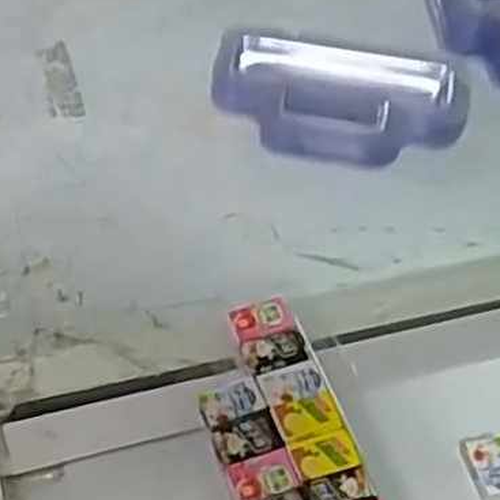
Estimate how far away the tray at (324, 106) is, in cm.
48.9
